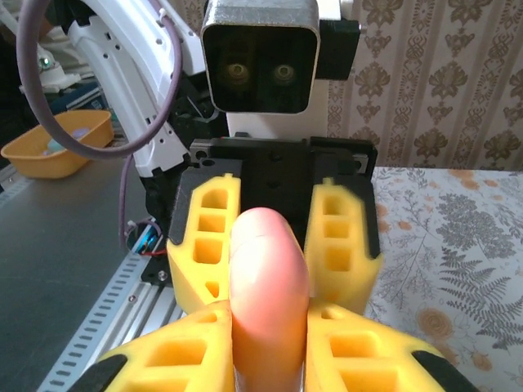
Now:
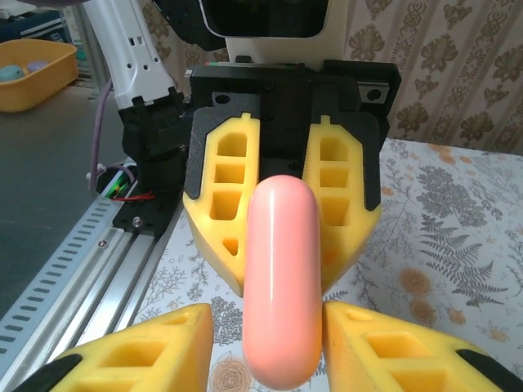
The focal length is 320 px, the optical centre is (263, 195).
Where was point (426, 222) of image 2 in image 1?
[446, 256]
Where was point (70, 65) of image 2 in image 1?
[107, 129]
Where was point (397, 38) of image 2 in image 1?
[402, 71]
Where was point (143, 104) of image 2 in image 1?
[162, 173]
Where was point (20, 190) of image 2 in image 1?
[65, 251]
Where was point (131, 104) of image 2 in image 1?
[151, 175]
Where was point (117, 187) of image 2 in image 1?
[145, 242]
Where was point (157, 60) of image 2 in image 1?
[171, 132]
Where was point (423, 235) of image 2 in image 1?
[444, 271]
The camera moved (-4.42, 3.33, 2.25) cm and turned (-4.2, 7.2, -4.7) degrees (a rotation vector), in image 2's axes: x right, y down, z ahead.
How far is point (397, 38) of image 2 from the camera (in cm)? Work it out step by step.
Match in image 1: (402, 71)
Lens distortion: small
Without the rotation = (402, 71) rotated by (4.2, -7.2, 4.7) degrees = (370, 60)
Parallax in x = 370 - 397 = -27 px
Pixels from centre = 370 - 263 = 107 px
Depth = (focal length * move right - pixels from centre * move ahead) / parallax = (320 * (-4.42) - 107 * 2.25) / (-27) = (-1414.4 - 240.75) / (-27) = -1655.15 / (-27) = 61.3 cm
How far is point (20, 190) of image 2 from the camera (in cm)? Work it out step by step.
Match in image 1: (65, 251)
Lens distortion: small
Without the rotation = (65, 251) rotated by (4.2, -7.2, 4.7) degrees = (3, 212)
Parallax in y = 212 - 190 = 22 px
Pixels from centre = 212 - 195 = 17 px
Depth = (focal length * move down - pixels from centre * move ahead) / parallax = (320 * 3.33 - 17 * 2.25) / 22 = (1065.6 - 38.25) / 22 = 1027.35 / 22 = 46.7 cm
